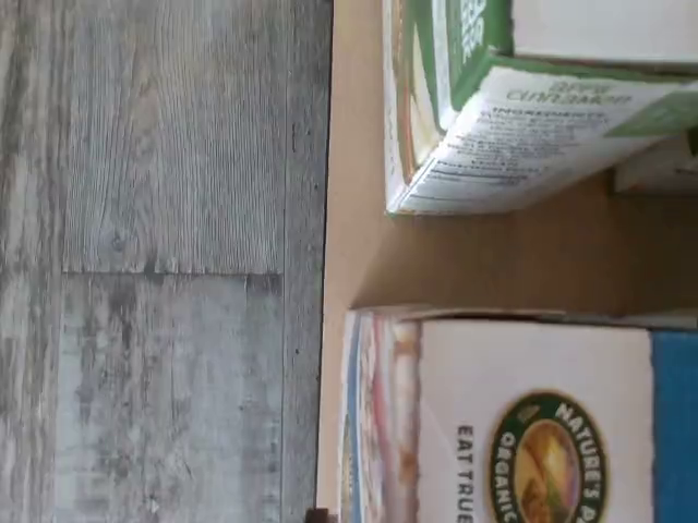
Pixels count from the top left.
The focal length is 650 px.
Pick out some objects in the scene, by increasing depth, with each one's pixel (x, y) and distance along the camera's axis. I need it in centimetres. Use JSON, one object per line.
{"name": "white cereal box", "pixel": [455, 418], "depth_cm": 11.2}
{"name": "green and white box", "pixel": [492, 106], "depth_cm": 14.4}
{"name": "green and white box", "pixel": [670, 167], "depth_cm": 26.6}

